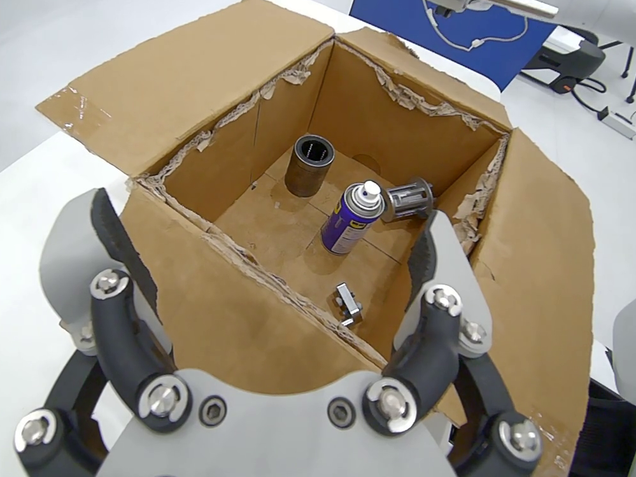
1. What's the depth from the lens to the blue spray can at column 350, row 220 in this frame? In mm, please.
roughly 316 millimeters
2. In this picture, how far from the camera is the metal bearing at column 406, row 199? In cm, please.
roughly 38.8 centimeters
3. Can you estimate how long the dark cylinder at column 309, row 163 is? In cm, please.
roughly 8.3 centimeters
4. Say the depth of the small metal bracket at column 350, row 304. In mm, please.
roughly 324 millimeters
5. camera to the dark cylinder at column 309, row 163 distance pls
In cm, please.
roughly 35.8 centimeters
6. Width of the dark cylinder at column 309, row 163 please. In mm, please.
roughly 48 millimeters
